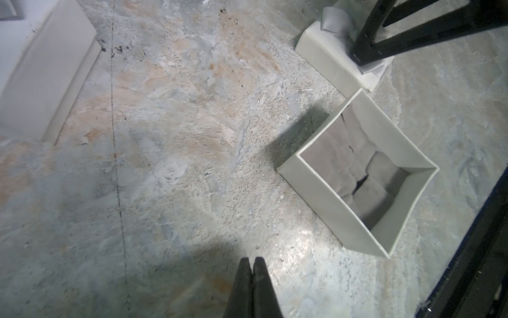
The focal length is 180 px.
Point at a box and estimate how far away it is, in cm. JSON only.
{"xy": [374, 242], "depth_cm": 9.6}
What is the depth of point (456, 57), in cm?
21.3
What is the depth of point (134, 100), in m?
0.12
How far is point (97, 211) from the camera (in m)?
0.10
